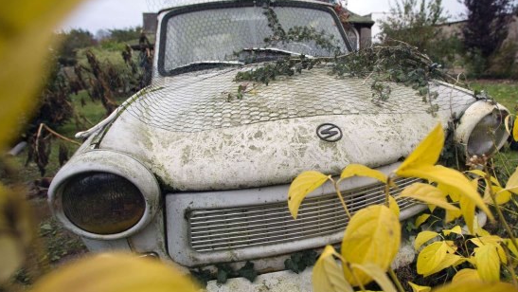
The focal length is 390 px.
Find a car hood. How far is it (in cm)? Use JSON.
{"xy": [270, 126], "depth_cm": 116.1}
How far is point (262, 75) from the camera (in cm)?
151.7
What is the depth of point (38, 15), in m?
0.301
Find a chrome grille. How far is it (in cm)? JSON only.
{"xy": [280, 220], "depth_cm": 110.7}
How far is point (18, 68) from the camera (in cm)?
30.0
